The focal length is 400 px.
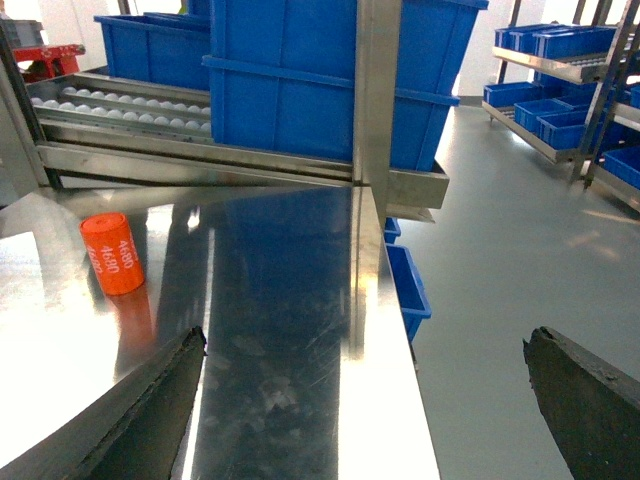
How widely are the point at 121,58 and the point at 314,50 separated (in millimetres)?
733

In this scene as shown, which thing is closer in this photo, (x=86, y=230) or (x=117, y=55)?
(x=86, y=230)

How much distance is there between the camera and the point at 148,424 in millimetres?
78

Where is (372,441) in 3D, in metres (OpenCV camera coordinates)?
(0.035, 0.148, 0.302)

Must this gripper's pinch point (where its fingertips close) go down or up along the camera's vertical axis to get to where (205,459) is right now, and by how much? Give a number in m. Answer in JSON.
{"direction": "down", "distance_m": 0.132}

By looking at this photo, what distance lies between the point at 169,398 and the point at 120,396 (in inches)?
0.46

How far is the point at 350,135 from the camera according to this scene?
787 mm

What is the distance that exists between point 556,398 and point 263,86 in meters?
0.761

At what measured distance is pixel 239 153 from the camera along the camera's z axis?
0.764 metres

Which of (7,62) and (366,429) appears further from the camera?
(7,62)

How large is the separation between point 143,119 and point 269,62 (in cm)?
40.0

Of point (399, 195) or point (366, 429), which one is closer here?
point (366, 429)

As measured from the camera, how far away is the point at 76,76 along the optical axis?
3.568 ft

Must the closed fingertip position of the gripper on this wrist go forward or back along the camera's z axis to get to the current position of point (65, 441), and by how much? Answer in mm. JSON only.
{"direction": "back", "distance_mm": 36}

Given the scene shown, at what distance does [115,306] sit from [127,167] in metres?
0.396

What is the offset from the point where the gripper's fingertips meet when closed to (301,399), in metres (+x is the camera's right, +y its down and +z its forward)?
(-0.031, 0.105, 0.233)

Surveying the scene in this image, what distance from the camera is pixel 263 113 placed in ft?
2.540

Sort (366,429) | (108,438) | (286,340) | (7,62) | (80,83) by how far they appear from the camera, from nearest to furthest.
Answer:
(108,438) → (366,429) → (286,340) → (7,62) → (80,83)

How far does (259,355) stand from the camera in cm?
37.8

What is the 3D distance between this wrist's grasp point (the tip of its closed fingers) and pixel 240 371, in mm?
289

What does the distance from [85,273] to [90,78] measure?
34.75 inches

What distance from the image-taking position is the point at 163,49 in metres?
1.126

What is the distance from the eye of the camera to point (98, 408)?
0.240 feet

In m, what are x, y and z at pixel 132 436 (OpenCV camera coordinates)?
(-0.036, 0.035, 0.073)

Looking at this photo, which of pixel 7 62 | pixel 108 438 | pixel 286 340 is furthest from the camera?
pixel 7 62

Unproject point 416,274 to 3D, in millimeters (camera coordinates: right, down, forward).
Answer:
(281, 83, 1255)

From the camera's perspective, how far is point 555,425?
8.7 cm
